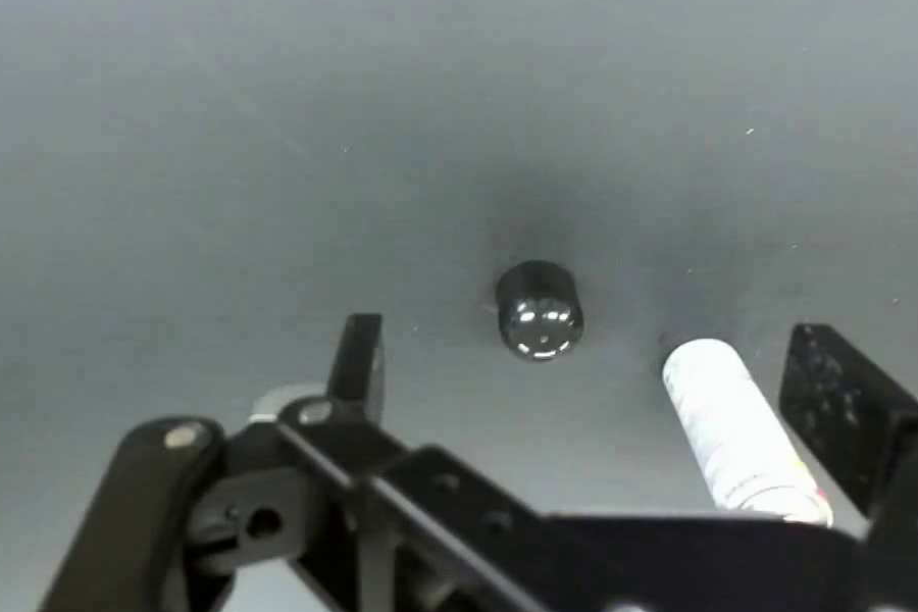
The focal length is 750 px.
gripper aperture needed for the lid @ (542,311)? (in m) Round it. About 0.05 meters.
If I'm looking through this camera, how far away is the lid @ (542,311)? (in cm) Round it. About 45 centimeters.
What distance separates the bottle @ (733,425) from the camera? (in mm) About 420 millimeters.
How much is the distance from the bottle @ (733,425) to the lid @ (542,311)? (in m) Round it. About 0.12 meters.
